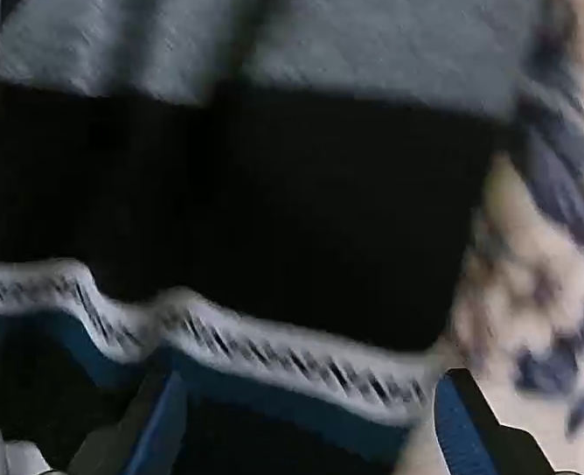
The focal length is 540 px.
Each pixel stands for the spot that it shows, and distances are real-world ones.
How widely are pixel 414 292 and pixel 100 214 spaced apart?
4.58 inches

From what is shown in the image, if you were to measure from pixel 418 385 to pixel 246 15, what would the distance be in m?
0.13

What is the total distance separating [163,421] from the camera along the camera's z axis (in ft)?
0.33

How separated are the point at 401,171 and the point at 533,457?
0.10m

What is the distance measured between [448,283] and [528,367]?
62mm

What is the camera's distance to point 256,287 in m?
0.18

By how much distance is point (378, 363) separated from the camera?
0.18 metres

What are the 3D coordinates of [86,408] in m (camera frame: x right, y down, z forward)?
(-0.094, 0.077, 0.227)

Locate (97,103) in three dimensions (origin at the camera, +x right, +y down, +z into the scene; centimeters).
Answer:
(-7.0, -4.8, 18.2)

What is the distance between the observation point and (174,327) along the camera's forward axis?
0.666 ft

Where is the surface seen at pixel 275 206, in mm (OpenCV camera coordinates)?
(-5, -10, 174)

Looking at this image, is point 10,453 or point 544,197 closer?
point 544,197

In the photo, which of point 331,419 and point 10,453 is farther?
point 10,453

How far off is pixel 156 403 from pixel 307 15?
0.381ft

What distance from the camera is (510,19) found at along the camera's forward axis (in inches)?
5.62

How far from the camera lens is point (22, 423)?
0.826ft

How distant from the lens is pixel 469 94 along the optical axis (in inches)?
5.84

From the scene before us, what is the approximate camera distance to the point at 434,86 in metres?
0.15

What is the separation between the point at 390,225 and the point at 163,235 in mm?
79

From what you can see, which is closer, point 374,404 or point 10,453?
point 374,404

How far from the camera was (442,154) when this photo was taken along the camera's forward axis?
15.4 cm
